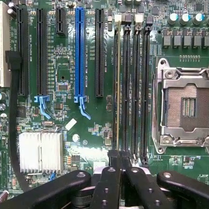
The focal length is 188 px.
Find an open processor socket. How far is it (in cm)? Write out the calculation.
Position in the image: (189, 105)
Endpoints: (188, 146), (189, 68)
Size in pixels = sqrt((189 - 188)^2 + (146 - 68)^2) = 78 px
Actual size: about 8.3 cm
Distance from the camera = focal length * actual size / size in pixels = 188 * 8.3 / 78 = 20.0 cm
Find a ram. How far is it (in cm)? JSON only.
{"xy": [117, 83], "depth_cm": 20.0}
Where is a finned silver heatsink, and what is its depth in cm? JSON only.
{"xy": [41, 152], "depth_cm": 20.0}
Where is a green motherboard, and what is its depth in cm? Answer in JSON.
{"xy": [80, 133], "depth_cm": 20.6}
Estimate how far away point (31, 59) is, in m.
0.202
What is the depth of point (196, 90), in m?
0.198
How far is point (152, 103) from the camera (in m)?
0.201
